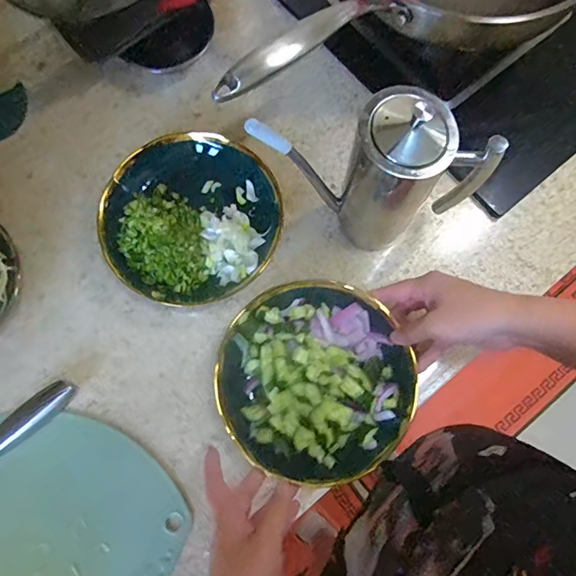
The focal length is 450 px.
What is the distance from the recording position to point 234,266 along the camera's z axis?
48.2 centimetres

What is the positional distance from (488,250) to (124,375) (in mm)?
425

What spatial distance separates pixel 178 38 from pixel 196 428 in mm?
468

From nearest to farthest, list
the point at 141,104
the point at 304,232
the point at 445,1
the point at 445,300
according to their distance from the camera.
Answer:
the point at 445,300 → the point at 304,232 → the point at 141,104 → the point at 445,1

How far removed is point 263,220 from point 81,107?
28.6 cm

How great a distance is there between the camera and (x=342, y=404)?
44.3 centimetres

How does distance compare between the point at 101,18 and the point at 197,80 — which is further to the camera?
the point at 197,80

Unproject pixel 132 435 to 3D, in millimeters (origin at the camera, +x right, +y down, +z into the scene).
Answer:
(-161, 153, 464)

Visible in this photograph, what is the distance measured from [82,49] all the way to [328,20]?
290 millimetres

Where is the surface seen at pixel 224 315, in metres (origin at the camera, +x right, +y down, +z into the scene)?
(-0.070, 0.030, 0.496)

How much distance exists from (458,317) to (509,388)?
28.53 inches

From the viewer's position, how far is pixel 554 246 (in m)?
0.511

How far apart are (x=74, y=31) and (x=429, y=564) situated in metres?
0.646

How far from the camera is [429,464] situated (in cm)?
57.0

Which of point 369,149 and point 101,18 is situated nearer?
point 369,149

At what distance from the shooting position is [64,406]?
46.9cm

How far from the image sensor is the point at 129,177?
49.8 centimetres

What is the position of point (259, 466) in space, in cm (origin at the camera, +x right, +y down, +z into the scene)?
(-2.6, 16.9, 42.4)

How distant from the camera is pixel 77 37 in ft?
1.709

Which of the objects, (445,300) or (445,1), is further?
(445,1)

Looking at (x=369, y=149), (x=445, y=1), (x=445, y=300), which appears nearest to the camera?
(x=369, y=149)

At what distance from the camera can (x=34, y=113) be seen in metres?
0.557

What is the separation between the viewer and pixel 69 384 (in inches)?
18.22
